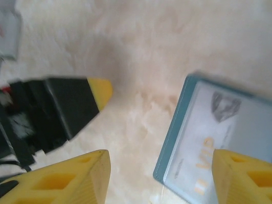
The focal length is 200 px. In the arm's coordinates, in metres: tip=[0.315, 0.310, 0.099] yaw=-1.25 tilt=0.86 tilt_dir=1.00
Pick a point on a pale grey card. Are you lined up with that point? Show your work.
Pale grey card: at (211, 137)
Spot straight below the gripper: (222, 142)
Gap right in the picture ≈ -0.009 m
Gap up in the picture ≈ 0.004 m
Picture right, in the arm's axes = (cos(yaw), sin(yaw)) = (cos(-1.25), sin(-1.25)) = (0.315, -0.949)
Picture up, in the arm's axes = (-sin(yaw), cos(yaw)) = (0.949, 0.315)
Move = gap right * picture right + gap up * picture up = -0.009 * (0.315, -0.949) + 0.004 * (0.949, 0.315) = (0.001, 0.010) m
Target = tip + move = (0.315, 0.310) + (0.001, 0.010) = (0.316, 0.320) m
Length of the move = sqrt(0.001^2 + 0.010^2) = 0.010 m
Lined up (within 0.02 m)? 0.010 < 0.02, so yes
